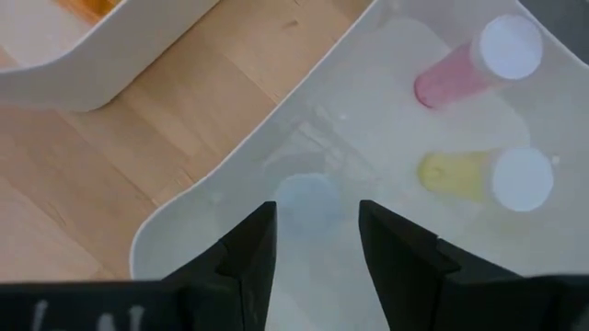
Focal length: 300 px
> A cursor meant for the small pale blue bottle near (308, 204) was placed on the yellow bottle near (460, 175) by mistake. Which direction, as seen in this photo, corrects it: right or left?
Left
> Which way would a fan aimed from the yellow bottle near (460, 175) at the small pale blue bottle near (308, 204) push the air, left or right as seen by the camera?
Left
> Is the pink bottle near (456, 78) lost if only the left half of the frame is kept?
Yes
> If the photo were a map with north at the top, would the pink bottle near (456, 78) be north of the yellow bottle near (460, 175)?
Yes
